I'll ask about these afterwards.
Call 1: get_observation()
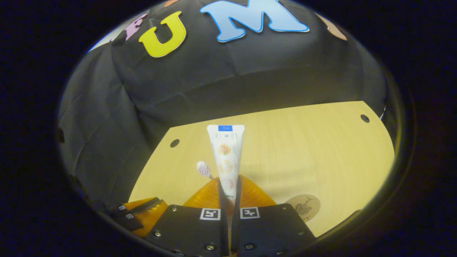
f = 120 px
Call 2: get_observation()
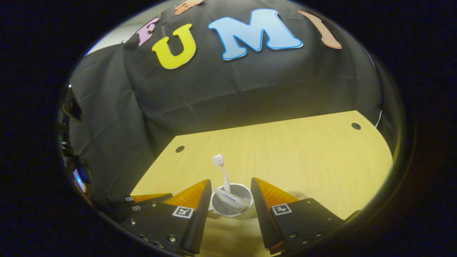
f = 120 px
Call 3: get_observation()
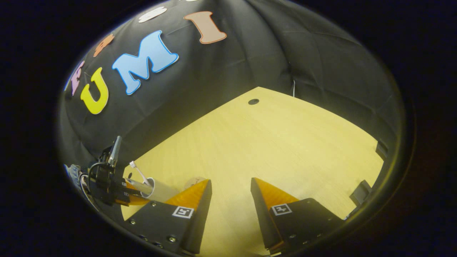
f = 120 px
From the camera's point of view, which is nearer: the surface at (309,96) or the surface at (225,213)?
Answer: surface at (225,213)
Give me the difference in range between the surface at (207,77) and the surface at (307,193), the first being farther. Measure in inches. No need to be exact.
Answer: 15
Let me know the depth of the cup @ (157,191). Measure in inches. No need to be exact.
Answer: 8
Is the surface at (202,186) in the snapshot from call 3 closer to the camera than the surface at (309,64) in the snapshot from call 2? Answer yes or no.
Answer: yes
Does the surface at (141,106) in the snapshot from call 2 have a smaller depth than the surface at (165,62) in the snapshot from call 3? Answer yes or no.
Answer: no
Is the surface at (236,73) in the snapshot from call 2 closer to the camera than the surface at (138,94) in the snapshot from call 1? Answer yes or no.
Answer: yes
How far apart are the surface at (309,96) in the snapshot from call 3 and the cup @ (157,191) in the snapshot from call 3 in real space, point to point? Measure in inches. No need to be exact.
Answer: 33
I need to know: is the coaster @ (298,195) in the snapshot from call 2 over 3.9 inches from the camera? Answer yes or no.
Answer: yes
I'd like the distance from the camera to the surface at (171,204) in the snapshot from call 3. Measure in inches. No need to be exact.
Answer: 3
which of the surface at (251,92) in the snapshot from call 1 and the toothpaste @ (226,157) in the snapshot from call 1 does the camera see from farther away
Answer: surface at (251,92) in the snapshot from call 1
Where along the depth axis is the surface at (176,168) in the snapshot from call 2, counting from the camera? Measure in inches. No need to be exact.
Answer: 18
